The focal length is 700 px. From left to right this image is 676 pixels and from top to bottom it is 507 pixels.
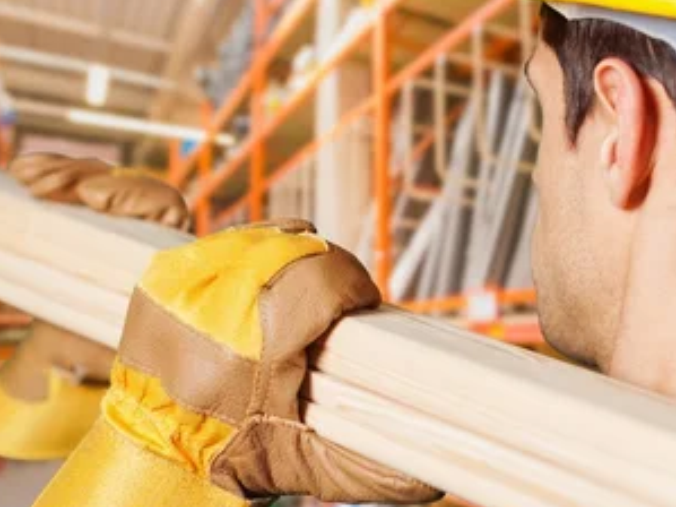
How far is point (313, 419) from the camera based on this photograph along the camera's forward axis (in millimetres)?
637

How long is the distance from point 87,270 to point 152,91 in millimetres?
12865

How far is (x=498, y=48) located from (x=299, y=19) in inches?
84.5

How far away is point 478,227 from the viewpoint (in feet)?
10.3

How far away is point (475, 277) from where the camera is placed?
3037mm

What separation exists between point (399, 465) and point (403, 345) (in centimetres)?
10

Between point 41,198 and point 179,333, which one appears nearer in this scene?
point 179,333

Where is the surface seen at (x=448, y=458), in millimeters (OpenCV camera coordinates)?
(88, 162, 543)

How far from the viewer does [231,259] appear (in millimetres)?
653

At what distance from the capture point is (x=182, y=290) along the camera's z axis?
645 mm

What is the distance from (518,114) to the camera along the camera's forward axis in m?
3.02

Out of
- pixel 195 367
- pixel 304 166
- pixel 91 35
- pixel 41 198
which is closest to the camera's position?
pixel 195 367

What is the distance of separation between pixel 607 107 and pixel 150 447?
0.56 meters

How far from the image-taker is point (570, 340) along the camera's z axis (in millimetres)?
789

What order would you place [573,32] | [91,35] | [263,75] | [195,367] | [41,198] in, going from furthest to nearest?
[91,35] → [263,75] → [41,198] → [573,32] → [195,367]

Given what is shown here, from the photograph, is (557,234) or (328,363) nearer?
(328,363)

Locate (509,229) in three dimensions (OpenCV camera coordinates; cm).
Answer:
(75, -10, 297)

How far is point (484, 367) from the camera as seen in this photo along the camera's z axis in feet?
1.75

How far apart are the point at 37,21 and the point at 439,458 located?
11.4m

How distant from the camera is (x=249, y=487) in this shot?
0.66 metres

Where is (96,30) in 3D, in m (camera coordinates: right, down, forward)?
(-3.51, -3.26, 10.74)

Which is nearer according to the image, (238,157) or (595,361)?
(595,361)

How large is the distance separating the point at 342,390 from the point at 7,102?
10.4 m
